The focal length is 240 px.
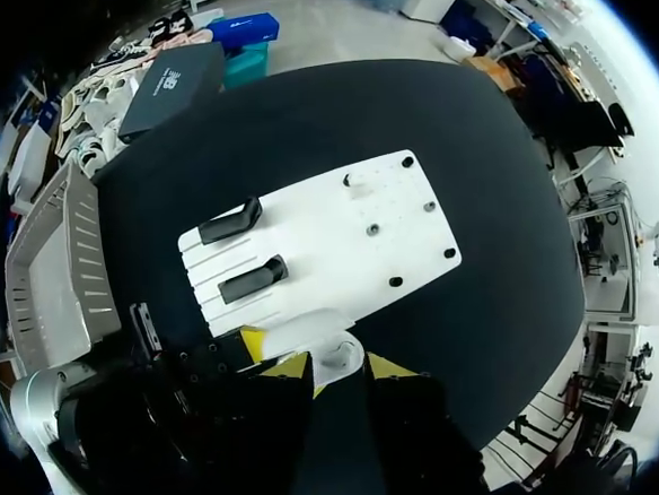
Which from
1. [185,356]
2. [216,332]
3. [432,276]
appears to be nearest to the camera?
[185,356]

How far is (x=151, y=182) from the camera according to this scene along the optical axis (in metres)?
0.237

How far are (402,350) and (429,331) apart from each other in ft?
0.135

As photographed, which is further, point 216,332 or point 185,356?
point 216,332

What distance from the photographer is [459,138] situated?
0.305 metres

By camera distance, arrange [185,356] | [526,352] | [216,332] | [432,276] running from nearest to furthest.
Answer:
1. [185,356]
2. [216,332]
3. [432,276]
4. [526,352]

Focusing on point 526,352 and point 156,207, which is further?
point 526,352

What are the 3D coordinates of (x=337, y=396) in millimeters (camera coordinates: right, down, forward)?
(8, 167, 231)

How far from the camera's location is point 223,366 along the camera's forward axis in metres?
0.109

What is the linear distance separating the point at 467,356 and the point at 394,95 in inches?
15.46

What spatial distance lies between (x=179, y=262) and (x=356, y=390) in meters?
0.246

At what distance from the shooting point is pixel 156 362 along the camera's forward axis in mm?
95

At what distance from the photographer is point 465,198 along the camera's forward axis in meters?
0.288

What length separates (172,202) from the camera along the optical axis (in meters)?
0.237

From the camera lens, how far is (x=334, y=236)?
24.6 centimetres

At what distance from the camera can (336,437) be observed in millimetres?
222

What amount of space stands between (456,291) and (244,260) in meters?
0.253

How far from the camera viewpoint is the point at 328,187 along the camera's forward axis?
0.830 feet

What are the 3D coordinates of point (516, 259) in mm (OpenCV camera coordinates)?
(294, 13, 291)

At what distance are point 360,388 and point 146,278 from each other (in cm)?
28.4

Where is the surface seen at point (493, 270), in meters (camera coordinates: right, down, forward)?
(0.234, 0.029, 0.281)

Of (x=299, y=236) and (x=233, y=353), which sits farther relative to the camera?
(x=299, y=236)

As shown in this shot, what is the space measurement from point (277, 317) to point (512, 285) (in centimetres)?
34.1
